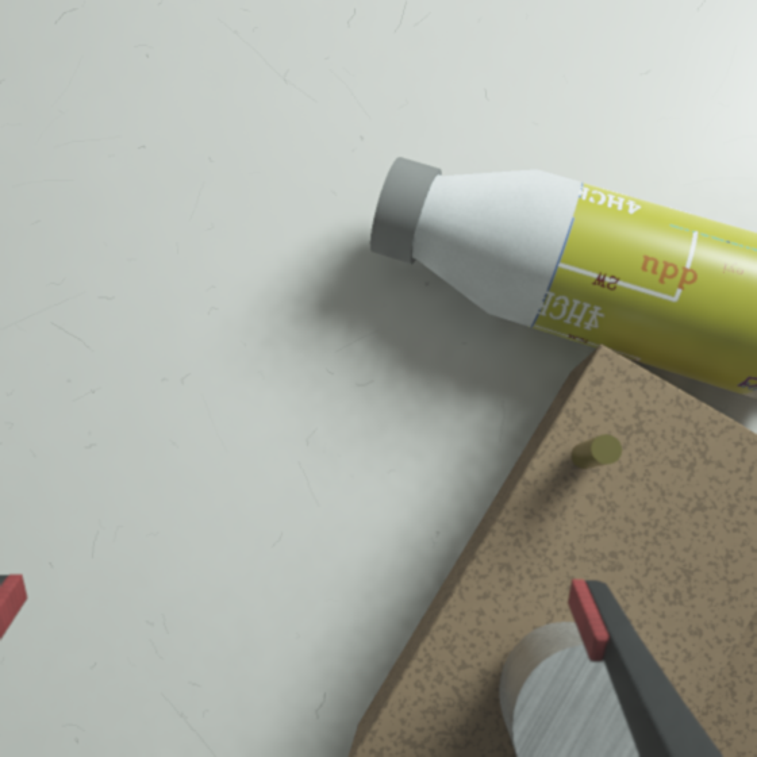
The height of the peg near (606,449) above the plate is 23 mm.
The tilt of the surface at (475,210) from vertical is 70°.
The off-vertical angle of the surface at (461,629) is 90°.
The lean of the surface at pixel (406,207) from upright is 72°.
